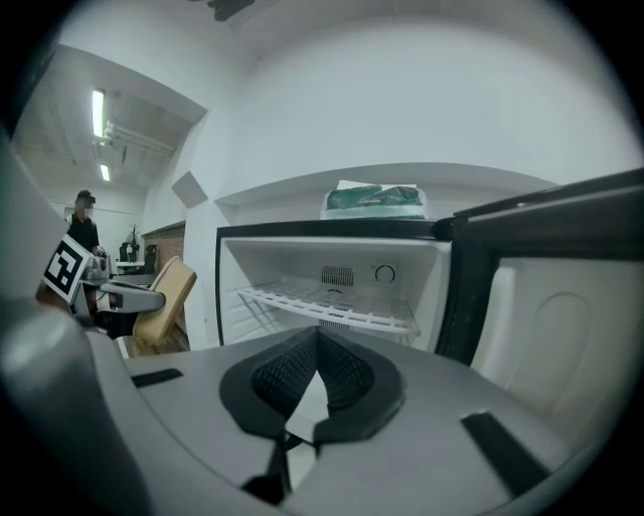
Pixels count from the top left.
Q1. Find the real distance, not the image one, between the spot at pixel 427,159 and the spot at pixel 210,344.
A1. Approx. 139.9 cm

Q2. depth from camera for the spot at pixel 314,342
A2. Approx. 9.9 cm

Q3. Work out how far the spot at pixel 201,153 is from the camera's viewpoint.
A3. Approx. 65.0 cm

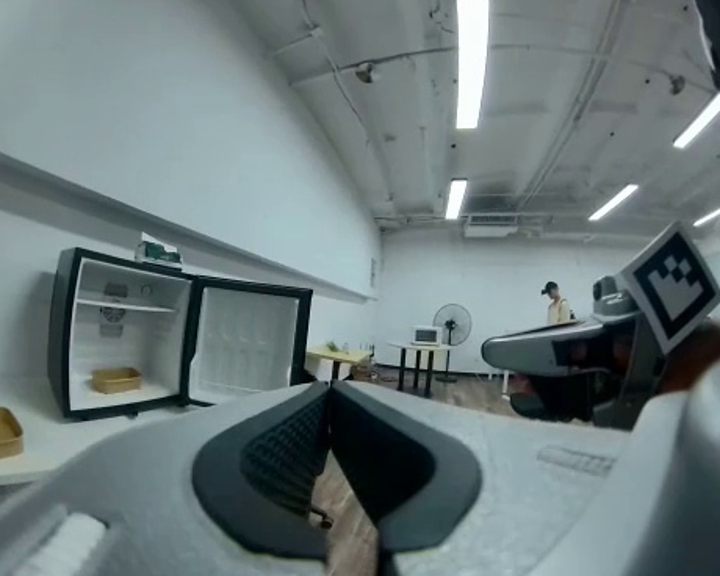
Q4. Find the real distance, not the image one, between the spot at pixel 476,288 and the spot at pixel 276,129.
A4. Approx. 452.2 cm

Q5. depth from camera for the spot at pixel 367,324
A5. Approx. 457.9 cm

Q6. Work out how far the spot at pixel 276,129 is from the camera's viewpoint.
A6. Approx. 148.1 cm

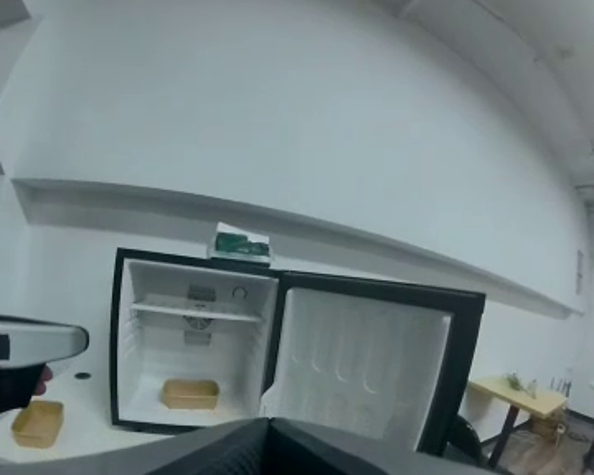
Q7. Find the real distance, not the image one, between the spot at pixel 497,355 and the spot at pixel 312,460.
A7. Approx. 238.4 cm

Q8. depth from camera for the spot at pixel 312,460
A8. Approx. 6.3 cm

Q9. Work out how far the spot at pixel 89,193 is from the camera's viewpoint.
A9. Approx. 82.0 cm

